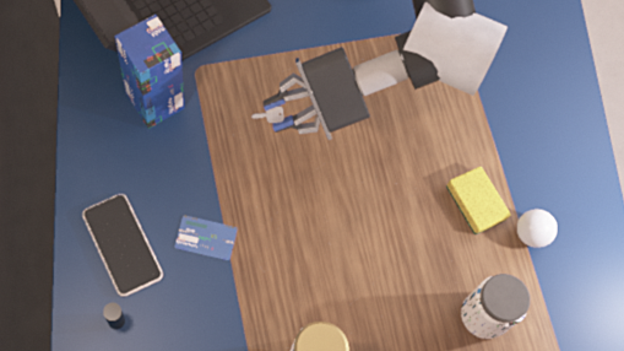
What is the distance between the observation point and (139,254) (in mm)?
1411

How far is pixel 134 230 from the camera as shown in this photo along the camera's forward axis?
1.42m

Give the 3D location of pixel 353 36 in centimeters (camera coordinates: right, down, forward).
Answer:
(6.9, -23.2, 159.1)

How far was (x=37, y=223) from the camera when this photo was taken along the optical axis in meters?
1.90

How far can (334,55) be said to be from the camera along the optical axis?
1.34 meters

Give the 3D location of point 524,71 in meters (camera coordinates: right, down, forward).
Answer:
(0.346, -0.170, 1.596)

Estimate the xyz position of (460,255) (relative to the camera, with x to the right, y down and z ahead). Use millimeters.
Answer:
(223, 121, 1469)

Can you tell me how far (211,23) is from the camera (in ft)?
5.12

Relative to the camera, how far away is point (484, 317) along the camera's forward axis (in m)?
1.34

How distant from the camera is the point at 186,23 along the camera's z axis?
1.56 metres

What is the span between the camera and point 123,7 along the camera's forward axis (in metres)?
1.52

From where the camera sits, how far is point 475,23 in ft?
4.30
